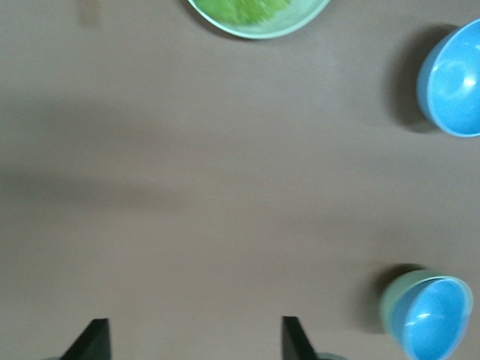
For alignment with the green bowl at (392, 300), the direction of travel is right.
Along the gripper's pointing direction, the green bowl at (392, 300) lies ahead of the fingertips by 32.3 cm.
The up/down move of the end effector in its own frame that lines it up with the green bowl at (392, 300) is 11.5 cm down.
